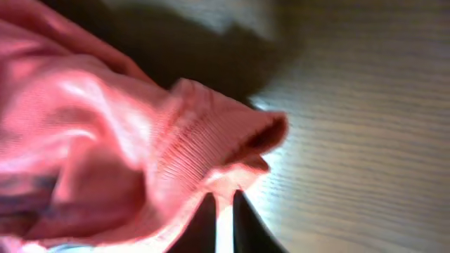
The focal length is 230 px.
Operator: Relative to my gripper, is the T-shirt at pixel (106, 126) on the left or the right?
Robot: I'd say left.
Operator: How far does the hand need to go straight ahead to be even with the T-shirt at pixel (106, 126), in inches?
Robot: I'd say 1.3 in.
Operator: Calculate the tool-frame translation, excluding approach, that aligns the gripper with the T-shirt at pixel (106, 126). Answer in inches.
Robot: Shift 2.4 in left and 0.9 in up.
